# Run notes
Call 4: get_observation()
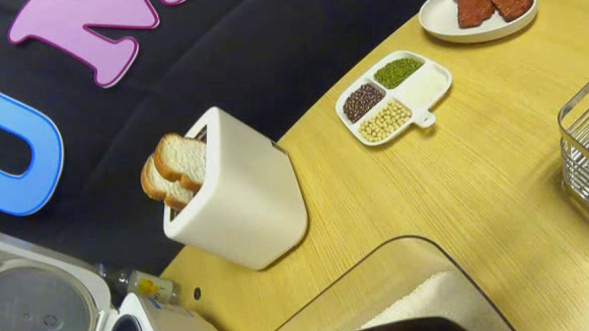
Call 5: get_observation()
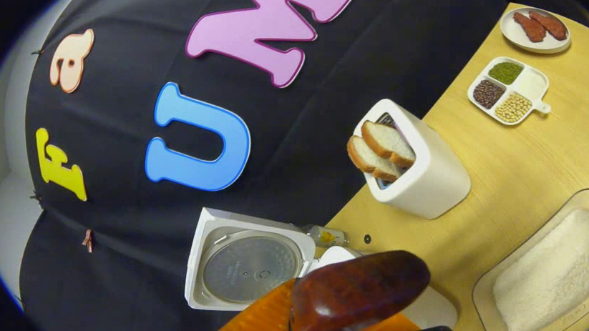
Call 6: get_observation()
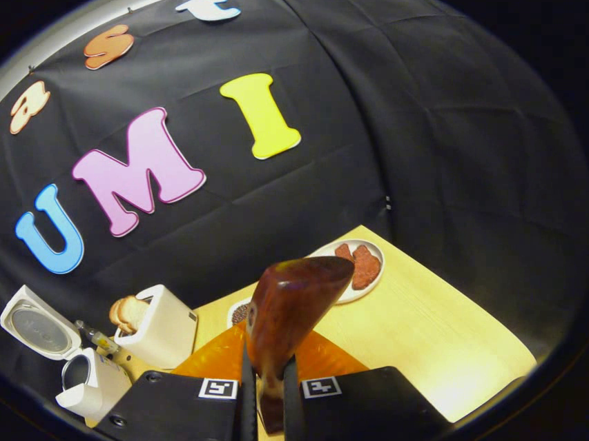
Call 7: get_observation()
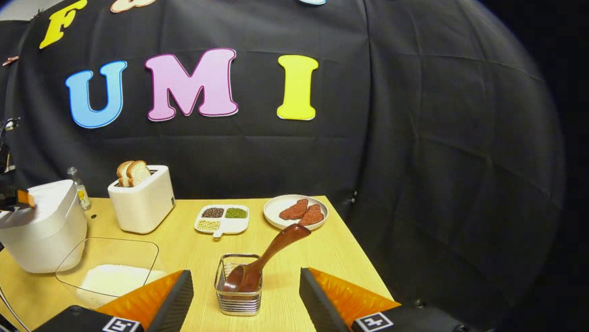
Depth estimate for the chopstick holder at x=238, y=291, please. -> Roughly 27.6cm.
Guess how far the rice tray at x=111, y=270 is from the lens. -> Approximately 29.4cm.
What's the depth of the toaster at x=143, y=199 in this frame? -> Somewhere near 46.5cm.
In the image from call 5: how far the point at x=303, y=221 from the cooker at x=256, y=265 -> 38.5cm or so.
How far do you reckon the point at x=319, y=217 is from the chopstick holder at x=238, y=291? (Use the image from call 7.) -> They're about 39.5cm apart.
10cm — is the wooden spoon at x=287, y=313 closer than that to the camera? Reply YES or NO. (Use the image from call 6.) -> YES.
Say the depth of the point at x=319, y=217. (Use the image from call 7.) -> Maybe 63.7cm.
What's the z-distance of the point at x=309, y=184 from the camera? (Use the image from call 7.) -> 99.7cm from the camera.
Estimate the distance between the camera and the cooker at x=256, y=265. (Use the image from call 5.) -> Looks like 38.1cm.
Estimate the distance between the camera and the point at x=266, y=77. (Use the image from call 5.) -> 51.5cm or so.
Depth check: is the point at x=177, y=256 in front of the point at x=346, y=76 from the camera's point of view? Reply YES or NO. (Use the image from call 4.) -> NO.
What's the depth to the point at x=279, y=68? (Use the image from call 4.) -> The depth is 64.6cm.
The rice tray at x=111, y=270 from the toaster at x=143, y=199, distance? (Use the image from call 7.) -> Estimated: 23.7cm.
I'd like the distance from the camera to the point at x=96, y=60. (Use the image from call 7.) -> 50.3cm.
